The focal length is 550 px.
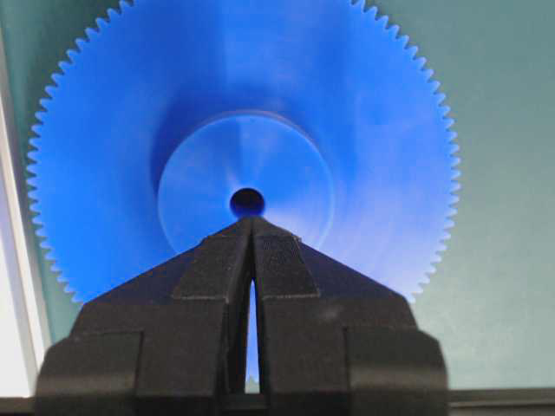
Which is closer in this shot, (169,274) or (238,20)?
(169,274)

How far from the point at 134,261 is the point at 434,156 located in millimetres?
125

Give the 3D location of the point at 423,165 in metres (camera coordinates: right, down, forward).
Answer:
(0.061, -0.015, 0.214)

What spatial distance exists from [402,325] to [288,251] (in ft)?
0.140

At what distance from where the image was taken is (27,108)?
21.1 centimetres

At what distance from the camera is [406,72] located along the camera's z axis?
0.204 metres

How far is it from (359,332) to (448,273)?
6.23 inches

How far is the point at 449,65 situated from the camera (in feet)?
0.684

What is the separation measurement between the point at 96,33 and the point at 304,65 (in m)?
0.075

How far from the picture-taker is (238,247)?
0.135 metres

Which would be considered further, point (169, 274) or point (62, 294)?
point (62, 294)

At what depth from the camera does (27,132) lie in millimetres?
213

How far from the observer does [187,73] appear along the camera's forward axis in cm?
20.1

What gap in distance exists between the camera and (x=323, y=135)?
0.686 ft

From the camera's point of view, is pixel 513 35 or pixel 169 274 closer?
pixel 169 274

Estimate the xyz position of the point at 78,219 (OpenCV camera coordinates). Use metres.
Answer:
(-0.073, 0.006, 0.214)

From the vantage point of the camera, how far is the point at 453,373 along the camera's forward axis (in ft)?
0.821

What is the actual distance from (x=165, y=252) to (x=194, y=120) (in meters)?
0.054

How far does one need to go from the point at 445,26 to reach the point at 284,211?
91 mm

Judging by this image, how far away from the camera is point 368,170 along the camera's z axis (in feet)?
0.699

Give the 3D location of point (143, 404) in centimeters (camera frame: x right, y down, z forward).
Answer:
(-1.7, 2.8, 7.8)
